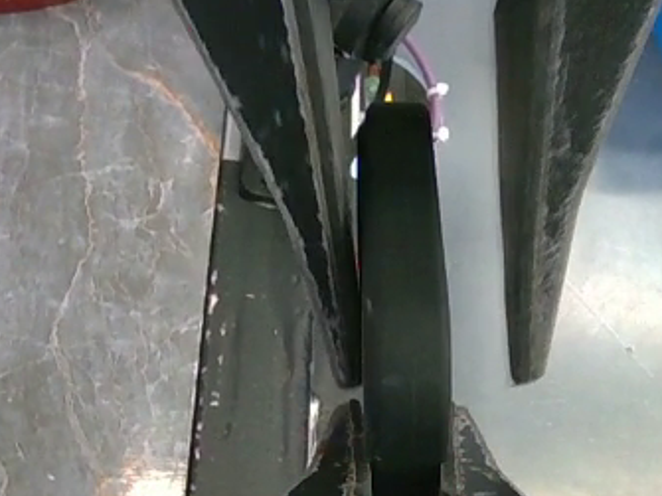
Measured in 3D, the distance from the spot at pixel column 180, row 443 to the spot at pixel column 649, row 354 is 33.4 cm.
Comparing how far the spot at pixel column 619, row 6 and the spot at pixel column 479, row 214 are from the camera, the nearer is the spot at pixel column 619, row 6.
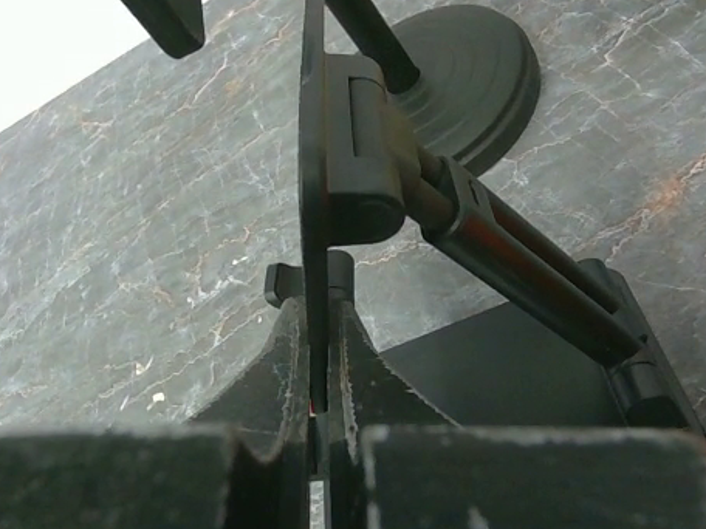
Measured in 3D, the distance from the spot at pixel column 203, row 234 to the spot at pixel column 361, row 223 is 24.3 cm.
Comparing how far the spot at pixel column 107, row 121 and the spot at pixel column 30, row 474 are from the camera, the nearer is the spot at pixel column 30, row 474.
